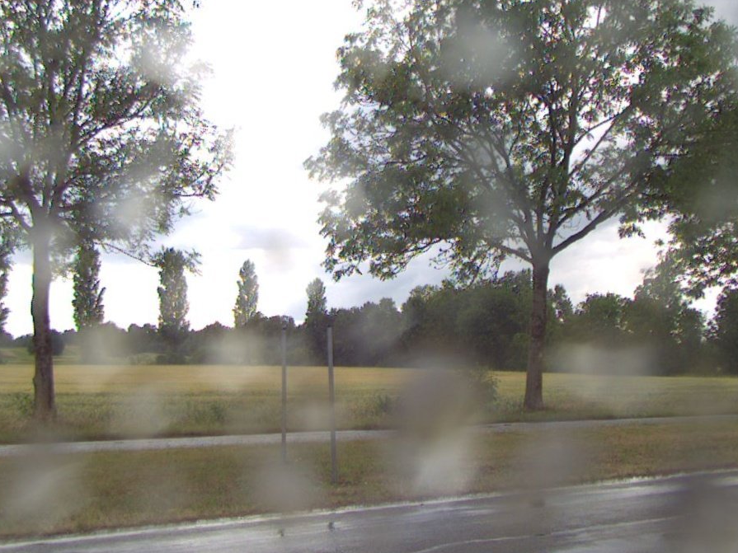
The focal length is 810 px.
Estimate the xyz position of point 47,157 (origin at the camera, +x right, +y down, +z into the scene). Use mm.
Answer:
(-5642, -1999, 14025)

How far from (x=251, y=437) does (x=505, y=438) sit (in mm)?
4518

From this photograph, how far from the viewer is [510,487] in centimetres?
971

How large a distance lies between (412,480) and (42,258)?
10436 mm

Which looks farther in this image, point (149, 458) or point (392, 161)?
point (392, 161)

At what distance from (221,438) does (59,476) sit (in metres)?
4.01

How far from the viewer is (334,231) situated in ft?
61.1

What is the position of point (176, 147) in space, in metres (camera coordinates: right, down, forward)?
(-3.38, -2.17, 14.23)

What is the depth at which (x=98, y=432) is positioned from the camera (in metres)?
15.4

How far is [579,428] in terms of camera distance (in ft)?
53.5

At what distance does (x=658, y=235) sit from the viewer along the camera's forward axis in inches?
1370

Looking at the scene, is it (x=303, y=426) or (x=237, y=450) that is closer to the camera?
(x=237, y=450)

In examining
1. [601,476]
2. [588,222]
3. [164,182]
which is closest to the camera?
[601,476]

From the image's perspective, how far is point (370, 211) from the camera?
18.5m

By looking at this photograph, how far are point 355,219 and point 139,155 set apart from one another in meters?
6.04

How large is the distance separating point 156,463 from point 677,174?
1390 centimetres

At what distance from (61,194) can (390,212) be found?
7122 millimetres

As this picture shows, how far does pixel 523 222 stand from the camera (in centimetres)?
2399

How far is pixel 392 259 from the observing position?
2415 cm

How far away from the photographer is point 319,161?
24240 millimetres

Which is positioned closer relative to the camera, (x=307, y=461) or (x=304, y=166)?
(x=307, y=461)

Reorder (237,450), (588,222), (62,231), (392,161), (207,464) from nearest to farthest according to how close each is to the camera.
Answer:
1. (207,464)
2. (237,450)
3. (62,231)
4. (392,161)
5. (588,222)

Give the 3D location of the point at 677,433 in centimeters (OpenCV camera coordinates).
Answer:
(594, 293, 1597)
